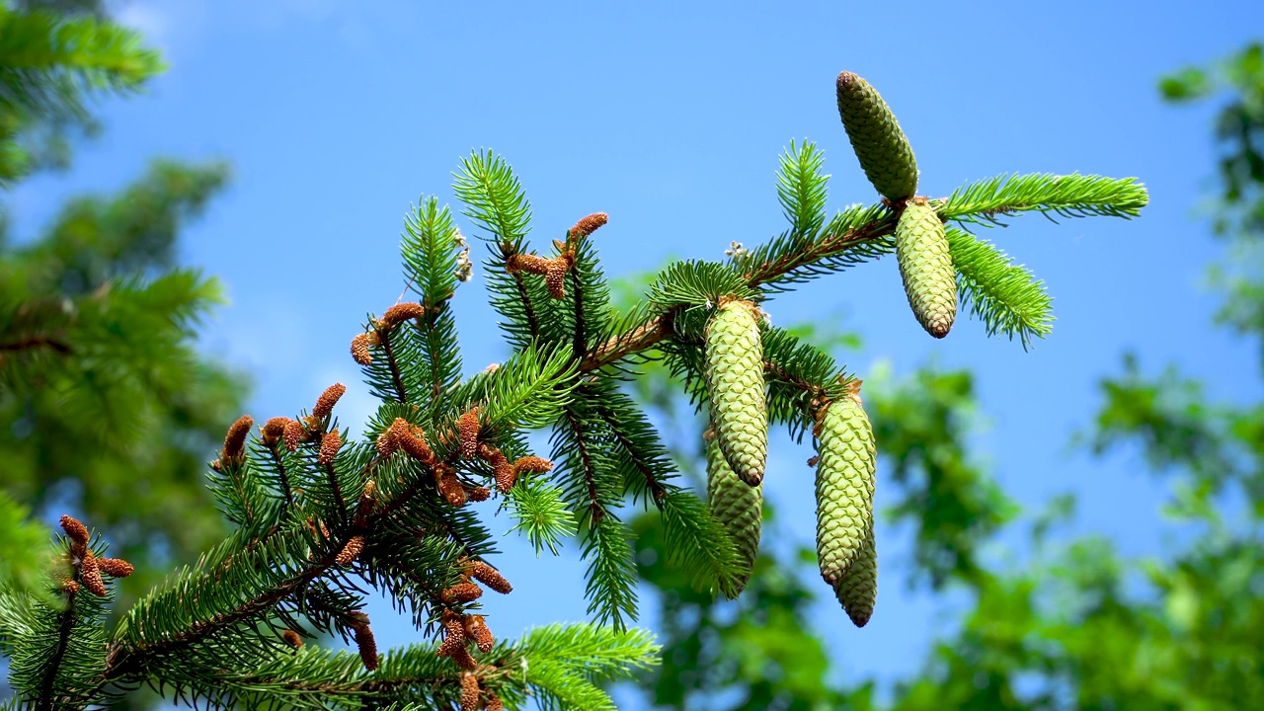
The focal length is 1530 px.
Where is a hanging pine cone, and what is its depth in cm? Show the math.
Location: (843, 485)
Opposite edges: (835, 581), (853, 394)
Span in the image = √((853 - 835)² + (581 - 394)²) = 188 px
Real span ≈ 9.6 cm
Distance from the camera = focal length · real span / span in the image = 1530 · 9.6 / 188 = 78.1 cm
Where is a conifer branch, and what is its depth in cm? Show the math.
Location: (578, 311)
Opposite edges: (581, 238), (582, 356)
Span in the image = √((582 - 581)² + (356 - 238)²) = 118 px
Real span ≈ 6.5 cm
Distance from the camera = focal length · real span / span in the image = 1530 · 6.5 / 118 = 84.3 cm
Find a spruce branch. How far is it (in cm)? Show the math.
Location: (1044, 197)
Opposite edges: (935, 203), (1147, 194)
Span in the image = √((1147 - 935)² + (203 - 194)²) = 212 px
Real span ≈ 12.1 cm
Distance from the camera = focal length · real span / span in the image = 1530 · 12.1 / 212 = 87.3 cm
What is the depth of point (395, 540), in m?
0.770
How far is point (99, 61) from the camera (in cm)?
55.2
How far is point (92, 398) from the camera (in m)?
0.558
